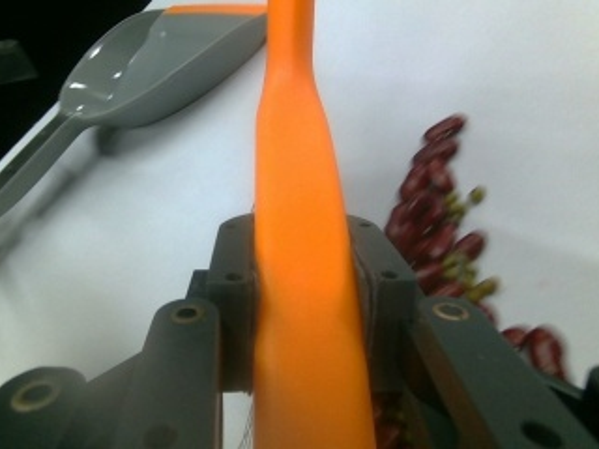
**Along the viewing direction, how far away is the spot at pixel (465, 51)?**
0.179 m

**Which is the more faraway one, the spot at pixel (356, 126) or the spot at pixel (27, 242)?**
The spot at pixel (27, 242)

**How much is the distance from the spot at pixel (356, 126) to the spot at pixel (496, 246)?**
0.083 m

